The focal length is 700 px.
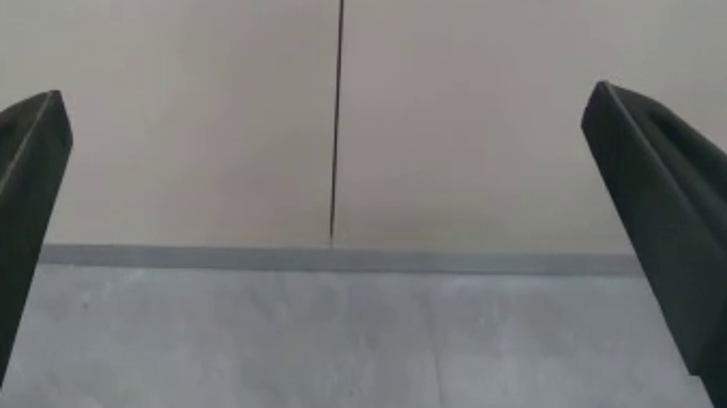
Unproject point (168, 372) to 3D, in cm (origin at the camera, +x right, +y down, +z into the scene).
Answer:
(-20.5, 17.6, 73.8)

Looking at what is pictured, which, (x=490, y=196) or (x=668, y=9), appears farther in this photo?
(x=490, y=196)

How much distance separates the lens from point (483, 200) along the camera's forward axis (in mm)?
693

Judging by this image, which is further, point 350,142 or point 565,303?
point 565,303

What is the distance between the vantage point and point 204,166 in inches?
25.07

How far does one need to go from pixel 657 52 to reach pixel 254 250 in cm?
45.6

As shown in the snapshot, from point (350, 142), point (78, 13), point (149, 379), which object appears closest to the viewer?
point (78, 13)

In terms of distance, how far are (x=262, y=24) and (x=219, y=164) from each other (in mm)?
160

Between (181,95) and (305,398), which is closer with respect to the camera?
(181,95)

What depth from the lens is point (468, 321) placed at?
806 millimetres

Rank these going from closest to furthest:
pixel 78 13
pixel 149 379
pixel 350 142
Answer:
pixel 78 13, pixel 350 142, pixel 149 379

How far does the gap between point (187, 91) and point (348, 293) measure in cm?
34.1

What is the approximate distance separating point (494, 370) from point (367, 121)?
0.32 metres

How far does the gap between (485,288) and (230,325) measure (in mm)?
291

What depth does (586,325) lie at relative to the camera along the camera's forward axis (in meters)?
0.81

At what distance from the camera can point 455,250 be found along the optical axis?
2.474 ft

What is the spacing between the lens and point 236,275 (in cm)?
82.2

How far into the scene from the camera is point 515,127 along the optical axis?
2.035ft

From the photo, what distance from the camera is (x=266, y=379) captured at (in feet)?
2.44

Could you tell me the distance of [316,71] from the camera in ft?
1.84

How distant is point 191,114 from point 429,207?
0.25 meters

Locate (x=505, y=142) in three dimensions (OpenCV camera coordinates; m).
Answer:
(0.122, -0.055, 0.634)

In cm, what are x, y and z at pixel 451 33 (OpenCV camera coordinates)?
(6.6, -13.0, 53.9)
